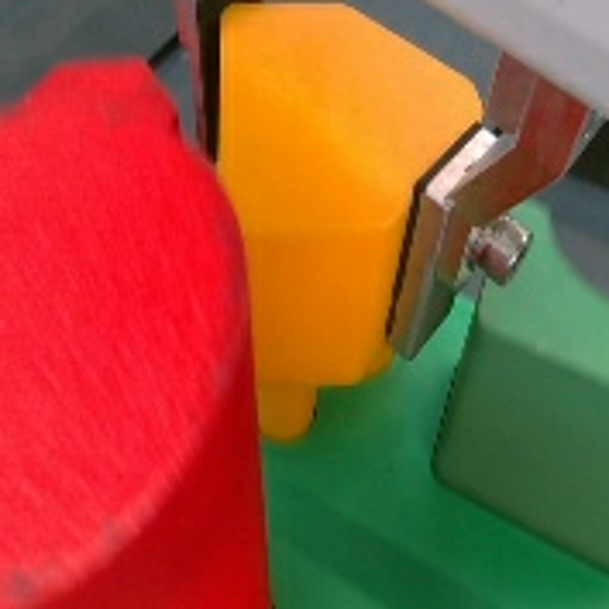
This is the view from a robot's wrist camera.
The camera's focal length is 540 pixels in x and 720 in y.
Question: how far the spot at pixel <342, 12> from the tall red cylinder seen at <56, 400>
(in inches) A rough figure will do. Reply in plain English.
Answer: The spot at pixel <342, 12> and the tall red cylinder seen at <56, 400> sit about 5 inches from each other.

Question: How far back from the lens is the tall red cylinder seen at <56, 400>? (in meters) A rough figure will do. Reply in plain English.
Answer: The tall red cylinder seen at <56, 400> appears at a camera distance of 0.04 meters.

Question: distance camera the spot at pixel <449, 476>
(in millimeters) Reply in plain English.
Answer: Seen from the camera, the spot at pixel <449, 476> lies at a depth of 149 millimeters.

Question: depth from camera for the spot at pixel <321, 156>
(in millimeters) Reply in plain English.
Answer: The depth of the spot at pixel <321, 156> is 110 millimeters.

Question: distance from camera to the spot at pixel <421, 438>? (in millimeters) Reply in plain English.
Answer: The camera is separated from the spot at pixel <421, 438> by 160 millimeters.

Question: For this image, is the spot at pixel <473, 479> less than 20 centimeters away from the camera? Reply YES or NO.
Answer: YES

